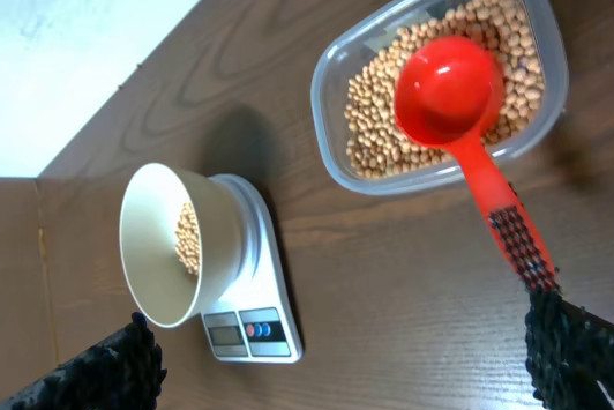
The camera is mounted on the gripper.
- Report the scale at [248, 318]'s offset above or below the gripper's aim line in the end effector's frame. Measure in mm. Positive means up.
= -221
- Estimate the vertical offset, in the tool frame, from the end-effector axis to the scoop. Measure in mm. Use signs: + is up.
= 35
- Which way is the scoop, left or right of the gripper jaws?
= right
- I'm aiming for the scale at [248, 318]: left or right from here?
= left
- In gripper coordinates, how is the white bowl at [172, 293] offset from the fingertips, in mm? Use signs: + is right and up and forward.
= -181, -199, 273
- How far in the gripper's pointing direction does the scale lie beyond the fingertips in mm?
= 259
